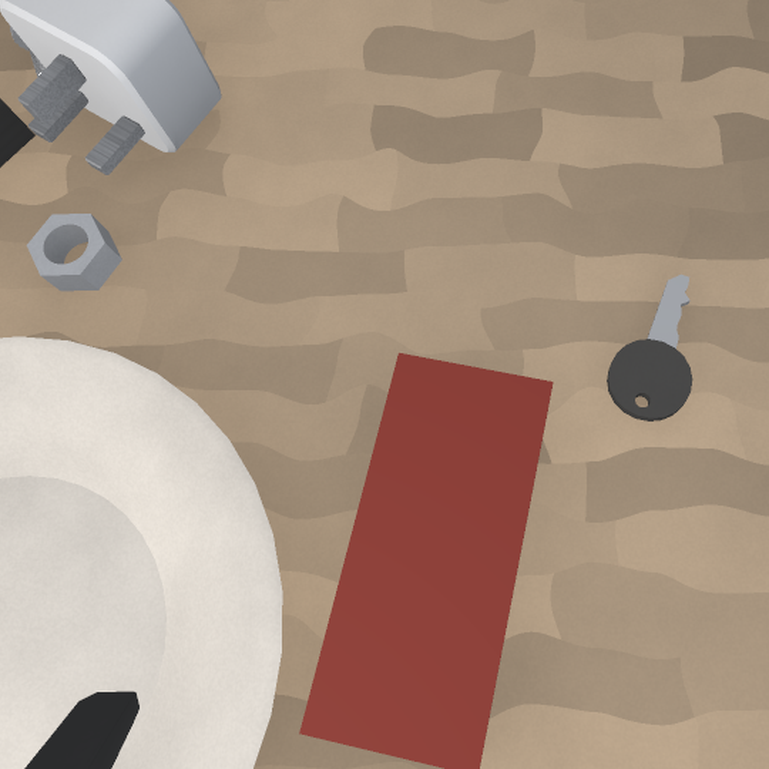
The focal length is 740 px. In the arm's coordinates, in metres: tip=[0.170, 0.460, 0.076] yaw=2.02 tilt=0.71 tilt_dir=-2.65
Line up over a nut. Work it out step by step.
Nut: pixel (63, 242)
Going straight down, the gripper lands at: (489, 670)
Gap right in the image: about -0.122 m
Gap up in the image: about 0.117 m
Image right, in the arm's axes = (cos(yaw), sin(yaw)) = (cos(2.02), sin(2.02)) = (-0.434, 0.901)
Image up, in the arm's axes = (-sin(yaw), cos(yaw)) = (-0.901, -0.434)
Move = gap right * image right + gap up * image up = -0.122 * (-0.434, 0.901) + 0.117 * (-0.901, -0.434) = (-0.052, -0.161) m
Target = tip + move = (0.170, 0.460) + (-0.052, -0.161) = (0.118, 0.299) m
Distance to move = sqrt((-0.052)^2 + (-0.161)^2) = 0.169 m
Lined up to begin with (within 0.02 m)? 0.169 >= 0.02, so no
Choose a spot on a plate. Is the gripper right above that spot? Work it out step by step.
Plate: pixel (114, 561)
Going straight down, the gripper lands at: (489, 670)
Gap right in the image: about -0.094 m
Gap up in the image: about 0.026 m
Image right, in the arm's axes = (cos(yaw), sin(yaw)) = (cos(2.02), sin(2.02)) = (-0.434, 0.901)
Image up, in the arm's axes = (-sin(yaw), cos(yaw)) = (-0.901, -0.434)
Move = gap right * image right + gap up * image up = -0.094 * (-0.434, 0.901) + 0.026 * (-0.901, -0.434) = (0.017, -0.096) m
Target = tip + move = (0.170, 0.460) + (0.017, -0.096) = (0.187, 0.364) m
Distance to move = sqrt(0.017^2 + (-0.096)^2) = 0.097 m
Lined up (within 0.02 m)? 0.097 >= 0.02, so no
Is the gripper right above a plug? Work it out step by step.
Plug: pixel (114, 71)
Going straight down, the gripper lands at: (489, 670)
Gap right in the image: about -0.094 m
Gap up in the image: about 0.146 m
Image right, in the arm's axes = (cos(yaw), sin(yaw)) = (cos(2.02), sin(2.02)) = (-0.434, 0.901)
Image up, in the arm's axes = (-sin(yaw), cos(yaw)) = (-0.901, -0.434)
Move = gap right * image right + gap up * image up = -0.094 * (-0.434, 0.901) + 0.146 * (-0.901, -0.434) = (-0.091, -0.148) m
Target = tip + move = (0.170, 0.460) + (-0.091, -0.148) = (0.079, 0.312) m
Distance to move = sqrt((-0.091)^2 + (-0.148)^2) = 0.174 m
Lined up (within 0.02 m)? 0.174 >= 0.02, so no
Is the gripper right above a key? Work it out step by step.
Key: pixel (654, 363)
Going straight down, the gripper lands at: (489, 670)
Gap right in the image: about 0.045 m
Gap up in the image: about 0.076 m
Image right, in the arm's axes = (cos(yaw), sin(yaw)) = (cos(2.02), sin(2.02)) = (-0.434, 0.901)
Image up, in the arm's axes = (-sin(yaw), cos(yaw)) = (-0.901, -0.434)
Move = gap right * image right + gap up * image up = 0.045 * (-0.434, 0.901) + 0.076 * (-0.901, -0.434) = (-0.088, 0.008) m
Target = tip + move = (0.170, 0.460) + (-0.088, 0.008) = (0.082, 0.468) m
Distance to move = sqrt((-0.088)^2 + 0.008^2) = 0.088 m
Lined up (within 0.02 m)? 0.088 >= 0.02, so no
